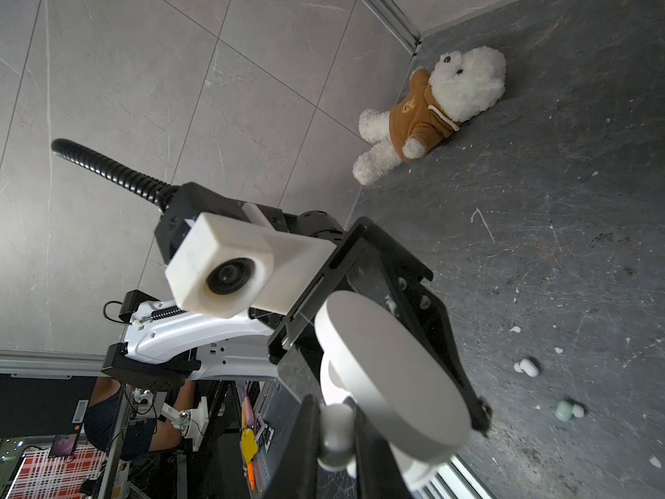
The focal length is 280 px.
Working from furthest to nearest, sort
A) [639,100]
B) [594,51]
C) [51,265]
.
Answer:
1. [51,265]
2. [594,51]
3. [639,100]

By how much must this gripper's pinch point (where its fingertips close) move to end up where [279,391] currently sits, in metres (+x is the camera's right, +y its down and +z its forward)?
(-0.160, 0.349, 0.747)

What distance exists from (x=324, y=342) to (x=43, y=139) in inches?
27.95

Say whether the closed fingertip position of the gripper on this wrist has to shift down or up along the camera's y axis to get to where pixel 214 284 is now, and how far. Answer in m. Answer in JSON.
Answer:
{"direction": "up", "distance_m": 0.038}

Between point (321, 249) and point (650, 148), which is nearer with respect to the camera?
point (321, 249)

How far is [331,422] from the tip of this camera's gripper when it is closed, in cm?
1.3

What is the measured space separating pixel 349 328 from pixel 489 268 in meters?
0.421

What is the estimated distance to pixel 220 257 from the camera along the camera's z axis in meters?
0.100

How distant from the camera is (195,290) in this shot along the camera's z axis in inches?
4.07

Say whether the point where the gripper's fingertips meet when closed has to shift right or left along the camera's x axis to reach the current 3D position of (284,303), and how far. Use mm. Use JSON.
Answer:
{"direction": "left", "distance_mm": 29}

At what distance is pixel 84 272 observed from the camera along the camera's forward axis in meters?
0.612

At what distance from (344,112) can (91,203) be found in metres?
0.617

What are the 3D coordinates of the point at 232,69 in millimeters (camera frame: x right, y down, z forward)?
(-220, -371, 622)

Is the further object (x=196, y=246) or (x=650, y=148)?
(x=650, y=148)

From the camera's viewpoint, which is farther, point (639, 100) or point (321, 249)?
point (639, 100)

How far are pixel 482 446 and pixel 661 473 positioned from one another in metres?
0.171

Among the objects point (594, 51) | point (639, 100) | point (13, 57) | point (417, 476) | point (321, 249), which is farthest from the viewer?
point (13, 57)

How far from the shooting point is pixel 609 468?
285mm

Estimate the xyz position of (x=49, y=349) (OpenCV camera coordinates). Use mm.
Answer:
(-626, 208, 629)

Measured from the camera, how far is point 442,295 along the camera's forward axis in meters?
0.490

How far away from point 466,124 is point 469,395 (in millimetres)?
559

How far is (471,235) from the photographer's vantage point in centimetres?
47.5

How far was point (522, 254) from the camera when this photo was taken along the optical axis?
40.3 centimetres

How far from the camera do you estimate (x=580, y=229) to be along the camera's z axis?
0.355 meters

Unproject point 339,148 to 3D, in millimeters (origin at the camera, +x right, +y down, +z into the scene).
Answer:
(19, -266, 791)

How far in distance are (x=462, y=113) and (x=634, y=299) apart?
35.1 cm

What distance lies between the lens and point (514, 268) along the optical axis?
407 mm
